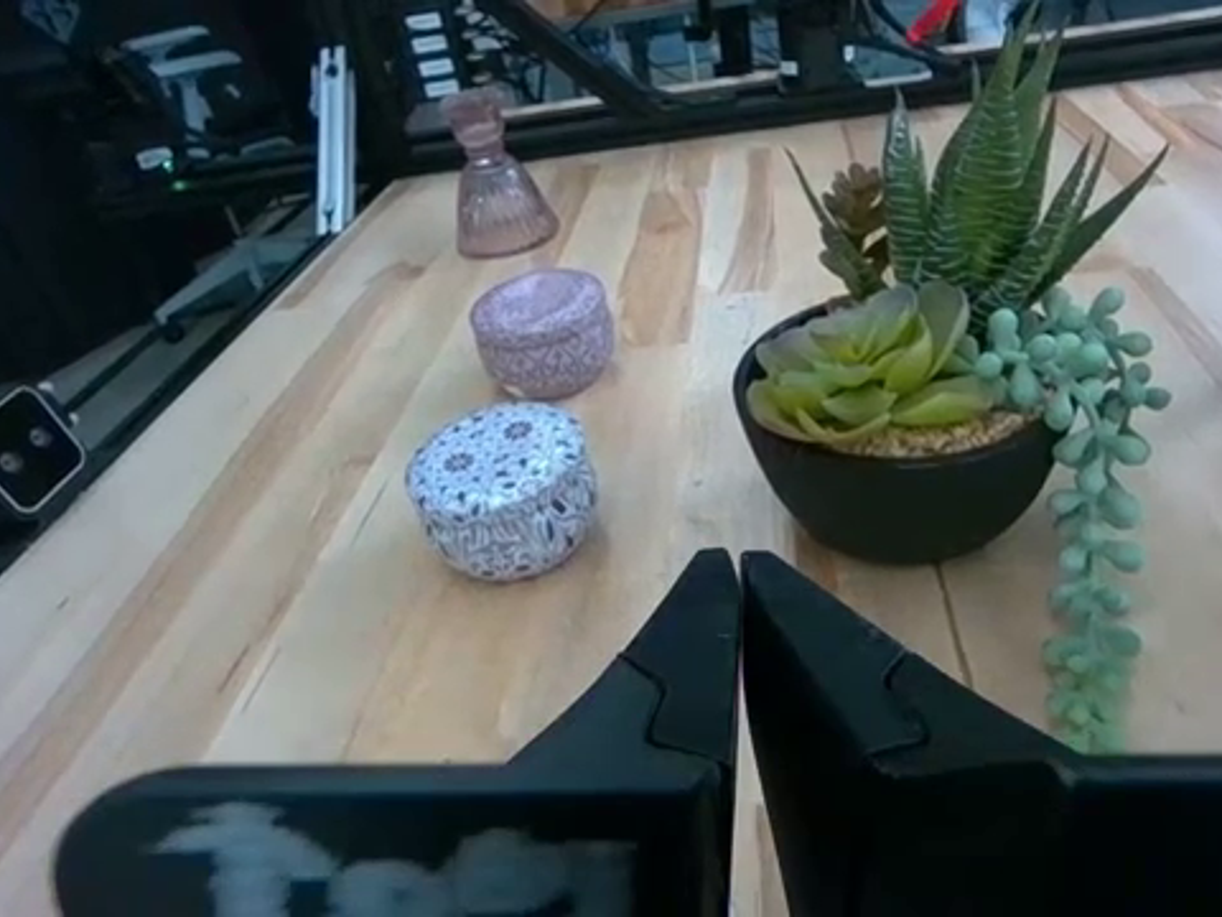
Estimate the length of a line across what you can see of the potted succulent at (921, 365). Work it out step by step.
Actual size ≈ 11.8 cm
Endpoints: (753, 345), (1170, 397)
Apparent size = √((1170 - 753)² + (397 - 345)²) = 420 px
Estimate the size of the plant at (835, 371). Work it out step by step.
Actual size ≈ 6.2 cm
Endpoints: (749, 387), (972, 347)
Apparent size = √((972 - 749)² + (387 - 347)²) = 227 px
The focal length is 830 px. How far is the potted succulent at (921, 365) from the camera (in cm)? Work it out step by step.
Distance = focal length · actual size / apparent size = 830 · 11.8 / 420 = 23.3 cm
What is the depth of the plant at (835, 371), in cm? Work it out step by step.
Distance = focal length · actual size / apparent size = 830 · 6.2 / 227 = 22.7 cm
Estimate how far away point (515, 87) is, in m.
0.718
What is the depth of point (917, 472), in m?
0.217
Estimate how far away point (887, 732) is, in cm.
6.3
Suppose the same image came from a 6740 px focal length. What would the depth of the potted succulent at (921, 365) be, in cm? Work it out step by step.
Distance = focal length · actual size / apparent size = 6740 · 11.8 / 420 = 189.4 cm
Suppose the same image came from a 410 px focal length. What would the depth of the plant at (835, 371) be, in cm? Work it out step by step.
Distance = focal length · actual size / apparent size = 410 · 6.2 / 227 = 11.2 cm
